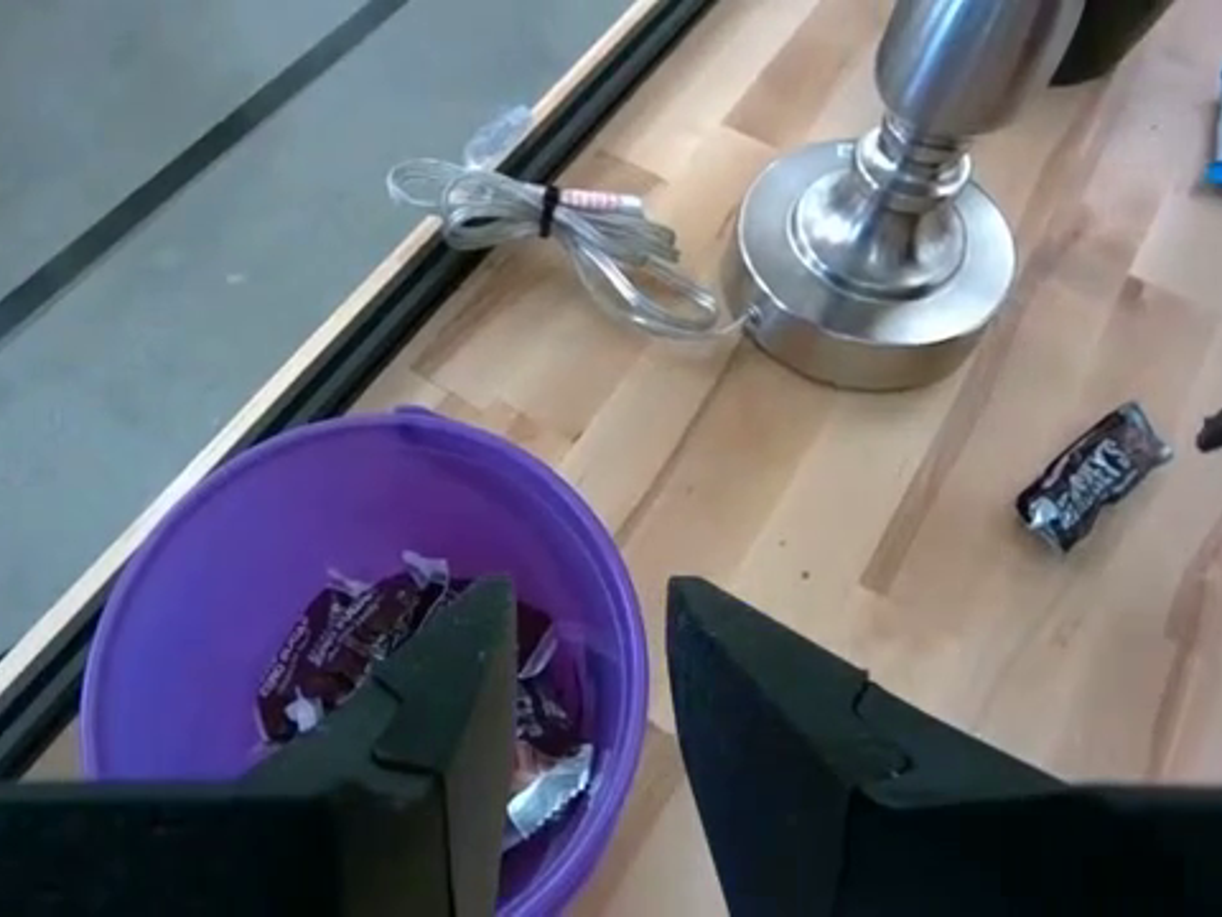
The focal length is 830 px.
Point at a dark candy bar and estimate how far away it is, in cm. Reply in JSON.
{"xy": [1103, 467], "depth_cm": 34.0}
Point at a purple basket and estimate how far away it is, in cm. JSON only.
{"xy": [355, 487], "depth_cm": 26.7}
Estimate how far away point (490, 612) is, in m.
0.092
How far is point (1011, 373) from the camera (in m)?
0.379
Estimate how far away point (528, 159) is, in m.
0.426
